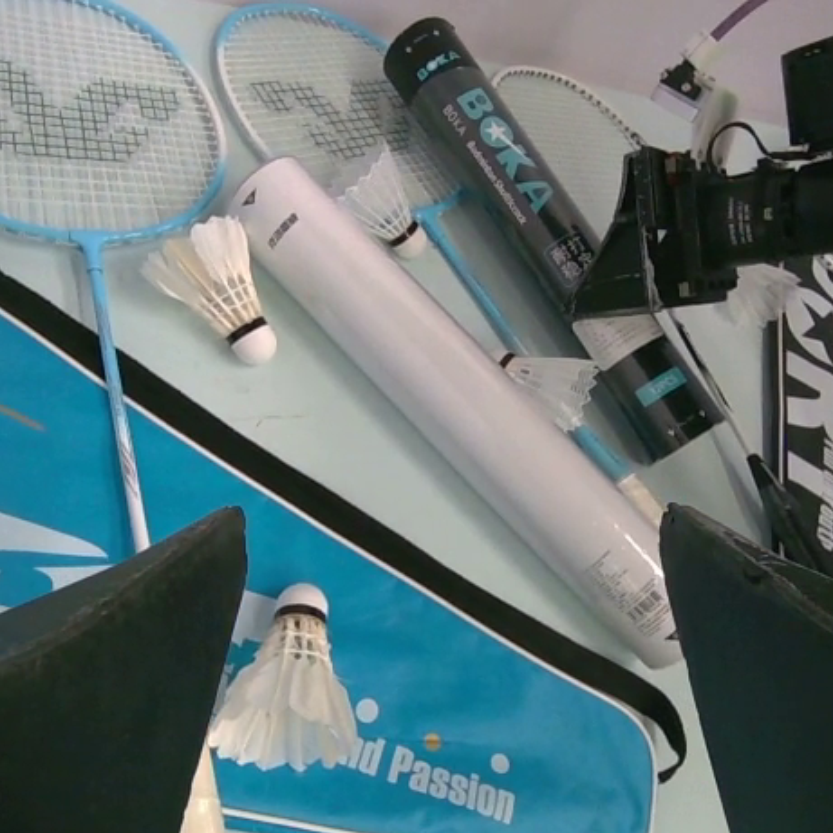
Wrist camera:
Prompt: Turning the photo 90 degrees so its left edge becomes the bottom, would the white shuttlecock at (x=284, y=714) be above or below the gripper?
Response: below

Prompt: Counting pixel columns from the left edge, does the white shuttlecock come after the middle column?
Response: no

